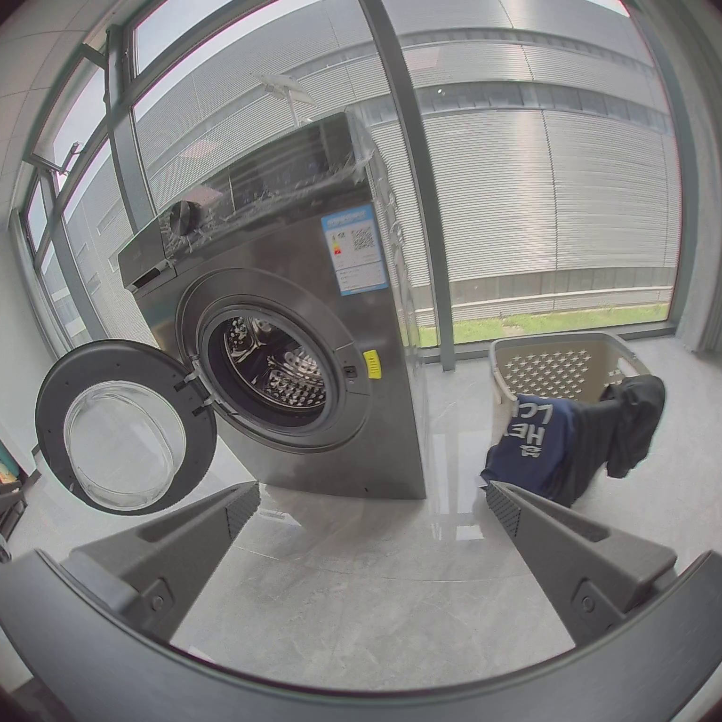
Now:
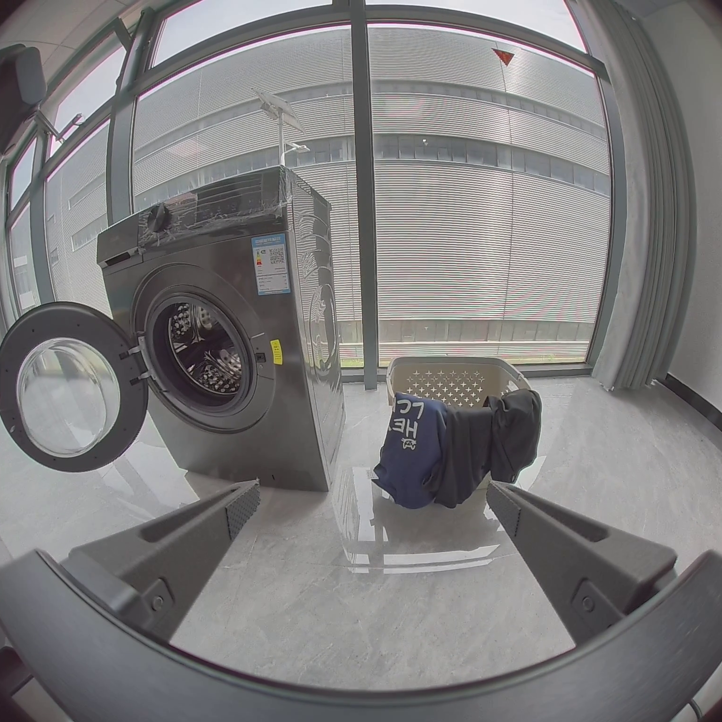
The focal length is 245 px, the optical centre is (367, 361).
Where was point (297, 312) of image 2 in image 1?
[396, 311]
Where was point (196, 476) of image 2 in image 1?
[280, 492]
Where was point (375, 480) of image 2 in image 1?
[484, 487]
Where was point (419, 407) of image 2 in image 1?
[545, 410]
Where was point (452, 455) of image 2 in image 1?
[576, 459]
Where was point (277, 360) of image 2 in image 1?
[374, 374]
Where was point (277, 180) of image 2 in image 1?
[346, 132]
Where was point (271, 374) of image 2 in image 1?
[365, 389]
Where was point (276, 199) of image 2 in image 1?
[351, 157]
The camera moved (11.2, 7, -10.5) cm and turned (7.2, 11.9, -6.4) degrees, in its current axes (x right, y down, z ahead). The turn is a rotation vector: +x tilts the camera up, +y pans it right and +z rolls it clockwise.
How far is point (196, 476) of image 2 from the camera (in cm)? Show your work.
In image 1: (280, 492)
Lens distortion: too large to triangulate
Estimated depth: about 73.3 cm
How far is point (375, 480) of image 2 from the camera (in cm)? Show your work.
In image 1: (484, 487)
Lens distortion: too large to triangulate
Estimated depth: about 63.9 cm
